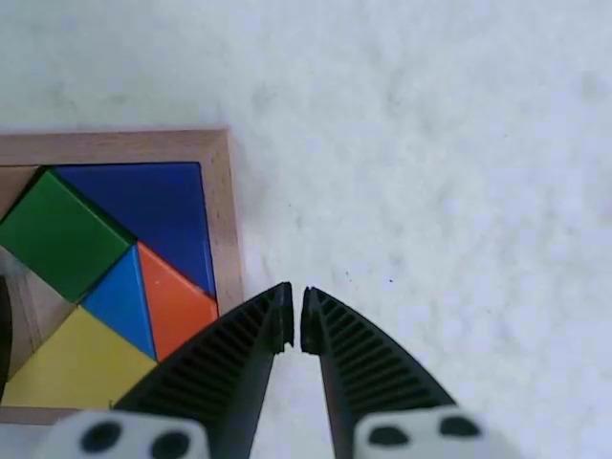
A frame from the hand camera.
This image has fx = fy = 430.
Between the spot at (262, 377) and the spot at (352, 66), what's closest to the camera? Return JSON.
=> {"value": "spot at (262, 377)"}
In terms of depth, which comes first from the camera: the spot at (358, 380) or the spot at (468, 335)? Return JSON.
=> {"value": "spot at (358, 380)"}
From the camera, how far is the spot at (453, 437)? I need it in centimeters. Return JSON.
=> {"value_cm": 7.3}
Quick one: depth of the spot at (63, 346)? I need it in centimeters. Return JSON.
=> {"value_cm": 16.8}
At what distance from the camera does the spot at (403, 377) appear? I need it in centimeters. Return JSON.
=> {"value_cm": 9.0}
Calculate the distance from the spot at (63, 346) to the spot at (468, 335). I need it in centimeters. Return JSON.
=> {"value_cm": 15.3}
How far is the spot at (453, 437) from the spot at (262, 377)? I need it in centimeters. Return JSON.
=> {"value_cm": 4.9}
